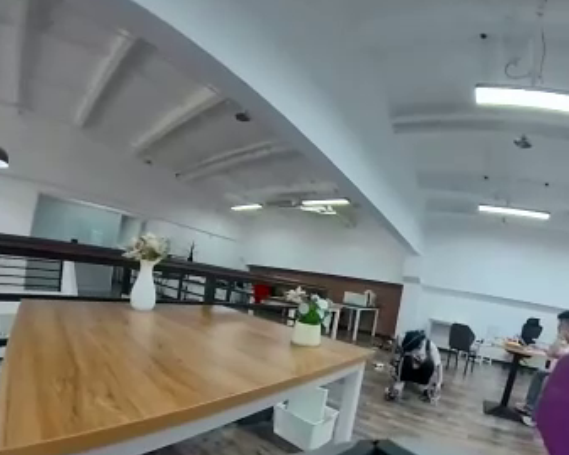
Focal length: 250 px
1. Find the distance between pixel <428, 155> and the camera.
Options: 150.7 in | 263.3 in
150.7 in
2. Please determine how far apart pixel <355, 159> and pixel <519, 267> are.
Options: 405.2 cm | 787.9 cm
405.2 cm
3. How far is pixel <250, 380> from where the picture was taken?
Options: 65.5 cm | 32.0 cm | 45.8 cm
45.8 cm
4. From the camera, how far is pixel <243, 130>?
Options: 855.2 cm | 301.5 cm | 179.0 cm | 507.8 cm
507.8 cm
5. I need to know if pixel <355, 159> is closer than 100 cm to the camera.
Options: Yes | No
No
